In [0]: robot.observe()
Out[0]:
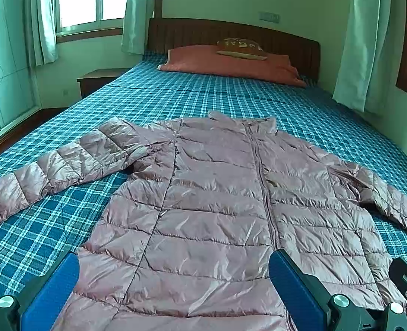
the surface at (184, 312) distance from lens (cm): 20
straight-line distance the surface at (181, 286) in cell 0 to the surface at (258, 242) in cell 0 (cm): 12
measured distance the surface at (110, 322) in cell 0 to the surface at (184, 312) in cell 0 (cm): 8
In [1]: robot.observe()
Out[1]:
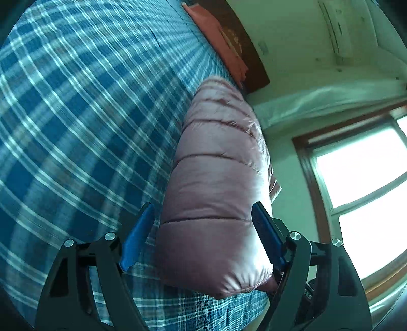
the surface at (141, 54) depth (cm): 20
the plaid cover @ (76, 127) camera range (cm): 10
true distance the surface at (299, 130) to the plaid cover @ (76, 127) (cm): 131
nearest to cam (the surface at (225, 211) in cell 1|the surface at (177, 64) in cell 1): surface at (225, 211) in cell 1
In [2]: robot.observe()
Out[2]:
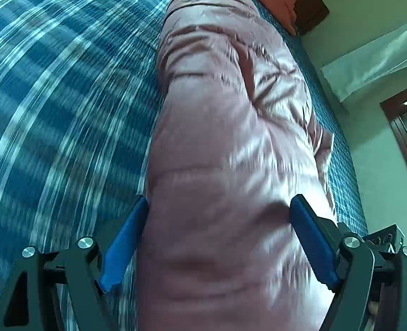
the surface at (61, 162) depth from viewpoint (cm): 12
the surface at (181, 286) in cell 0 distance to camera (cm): 23
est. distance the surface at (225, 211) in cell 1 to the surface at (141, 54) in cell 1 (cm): 27
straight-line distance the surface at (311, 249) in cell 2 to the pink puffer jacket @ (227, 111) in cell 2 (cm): 9
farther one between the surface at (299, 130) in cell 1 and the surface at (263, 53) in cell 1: surface at (263, 53) in cell 1
